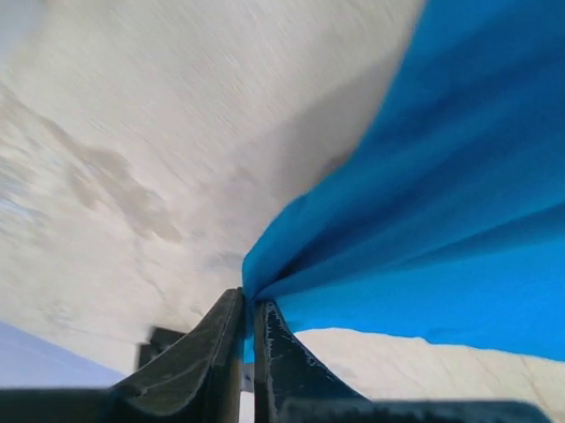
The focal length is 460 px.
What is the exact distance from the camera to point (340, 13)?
10.7cm

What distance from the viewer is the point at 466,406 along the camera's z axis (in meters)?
0.033

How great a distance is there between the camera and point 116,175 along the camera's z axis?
17.9cm

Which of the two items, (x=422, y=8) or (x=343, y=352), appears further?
(x=343, y=352)

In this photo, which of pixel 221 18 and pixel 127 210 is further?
pixel 127 210

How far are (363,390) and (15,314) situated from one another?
27.7cm

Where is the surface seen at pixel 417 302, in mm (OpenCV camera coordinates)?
(52, 35, 177)

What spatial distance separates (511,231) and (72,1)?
14.0 cm

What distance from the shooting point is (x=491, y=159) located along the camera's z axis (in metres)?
0.122

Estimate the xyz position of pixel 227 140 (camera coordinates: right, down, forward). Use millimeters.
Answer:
(-18, -23, 149)

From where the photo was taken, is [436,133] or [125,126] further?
[125,126]

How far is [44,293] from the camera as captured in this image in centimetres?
30.9

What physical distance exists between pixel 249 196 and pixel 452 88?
8.2cm

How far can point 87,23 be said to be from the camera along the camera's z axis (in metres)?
0.125

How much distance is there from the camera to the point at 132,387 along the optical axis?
0.070m

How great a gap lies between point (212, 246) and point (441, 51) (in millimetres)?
130

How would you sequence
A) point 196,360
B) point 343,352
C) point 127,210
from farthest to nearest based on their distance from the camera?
point 343,352, point 127,210, point 196,360

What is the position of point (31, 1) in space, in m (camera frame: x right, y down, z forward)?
(-0.067, -0.056, 0.122)

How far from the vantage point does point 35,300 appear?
0.325 m

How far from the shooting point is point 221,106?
13.9 cm

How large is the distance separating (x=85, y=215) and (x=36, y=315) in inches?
7.51

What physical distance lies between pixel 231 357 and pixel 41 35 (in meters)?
0.108

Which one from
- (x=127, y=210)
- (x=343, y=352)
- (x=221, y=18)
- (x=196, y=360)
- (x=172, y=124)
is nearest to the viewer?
(x=196, y=360)
